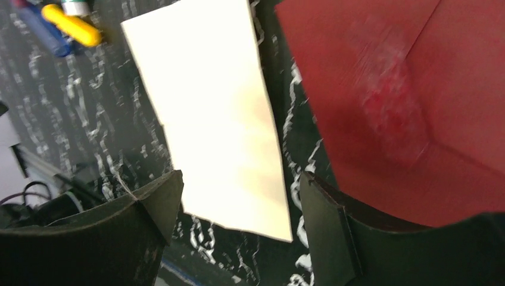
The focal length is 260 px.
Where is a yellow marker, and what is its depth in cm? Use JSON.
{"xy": [79, 30], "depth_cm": 26.8}
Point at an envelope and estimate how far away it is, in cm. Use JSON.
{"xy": [400, 59], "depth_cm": 13.7}
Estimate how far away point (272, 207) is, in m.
0.230
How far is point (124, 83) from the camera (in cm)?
28.6
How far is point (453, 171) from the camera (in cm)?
14.2
